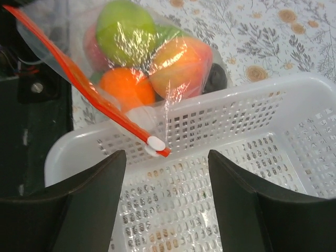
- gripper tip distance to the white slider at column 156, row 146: 0.02m
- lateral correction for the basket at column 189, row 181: Right
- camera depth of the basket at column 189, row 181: 0.30m
